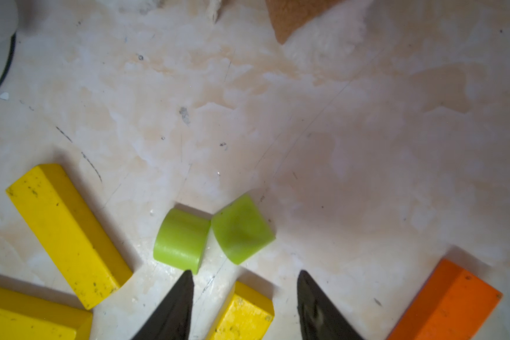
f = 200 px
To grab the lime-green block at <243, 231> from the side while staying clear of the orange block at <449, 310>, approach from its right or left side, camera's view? left
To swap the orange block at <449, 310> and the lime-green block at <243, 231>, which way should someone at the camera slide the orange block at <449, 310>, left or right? left
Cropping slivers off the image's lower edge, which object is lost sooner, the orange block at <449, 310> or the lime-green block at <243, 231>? the orange block
